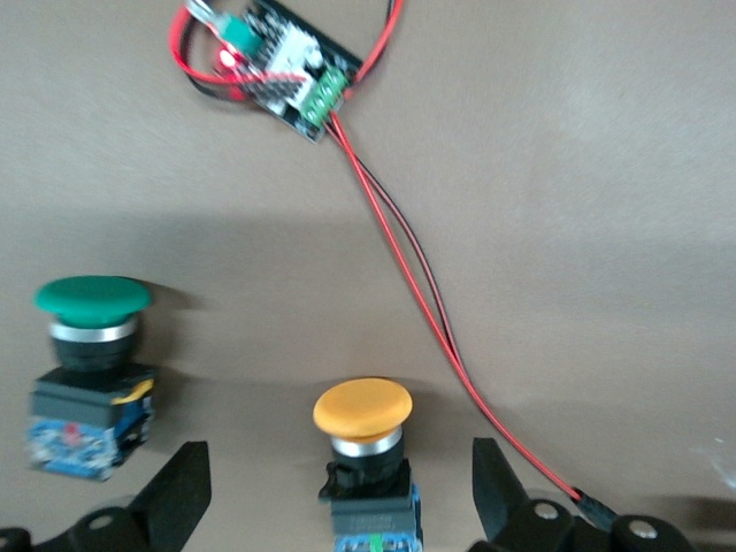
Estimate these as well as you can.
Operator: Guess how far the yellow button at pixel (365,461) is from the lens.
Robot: around 17.2 cm
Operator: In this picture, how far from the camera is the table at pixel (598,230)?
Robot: around 17.7 cm
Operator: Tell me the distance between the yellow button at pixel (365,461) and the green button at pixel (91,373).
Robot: around 11.6 cm
